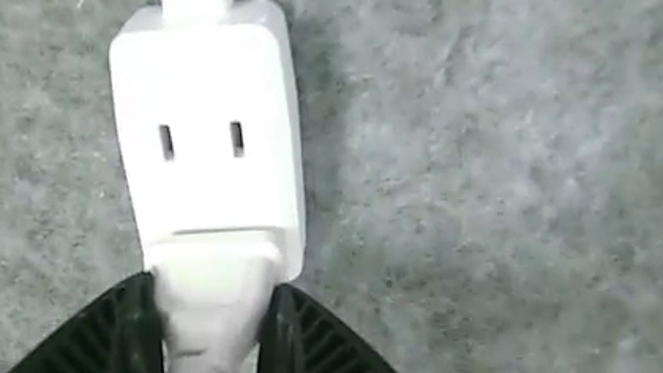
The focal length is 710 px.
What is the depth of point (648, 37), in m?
0.118
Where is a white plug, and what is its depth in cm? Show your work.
Pixel: (204, 95)
Edge pixels: (134, 216), (302, 194)
Size in pixels = √((302 − 134)² + (216 − 194)²) = 169 px
Real size ≈ 2.8 cm
Depth = focal length × real size / size in pixels = 710 × 2.8 / 169 = 11.8 cm
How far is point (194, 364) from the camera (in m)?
0.115
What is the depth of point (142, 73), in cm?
10.8
